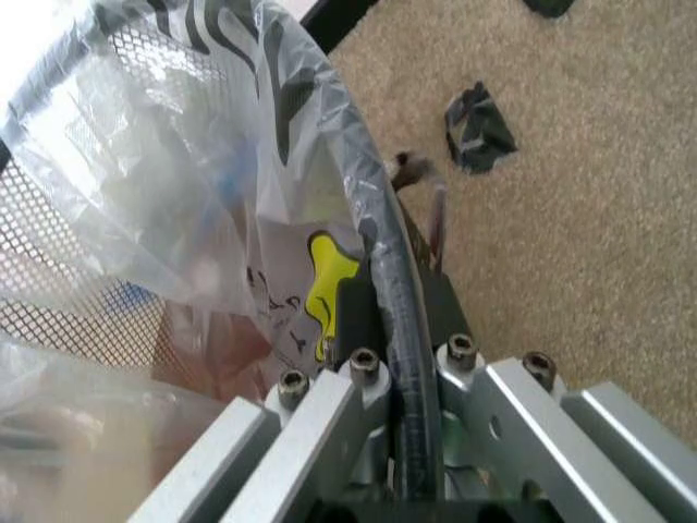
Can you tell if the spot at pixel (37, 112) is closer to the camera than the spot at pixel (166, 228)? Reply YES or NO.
YES.

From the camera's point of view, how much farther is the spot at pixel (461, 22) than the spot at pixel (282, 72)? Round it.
24 cm.

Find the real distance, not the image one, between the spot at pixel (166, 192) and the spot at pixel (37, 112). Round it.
6 cm.

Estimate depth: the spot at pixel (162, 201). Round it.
18 cm.

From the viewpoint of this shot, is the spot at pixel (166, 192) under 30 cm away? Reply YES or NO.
YES.

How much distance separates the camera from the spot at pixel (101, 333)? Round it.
21 cm.

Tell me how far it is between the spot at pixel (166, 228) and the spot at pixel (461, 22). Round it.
33 cm.

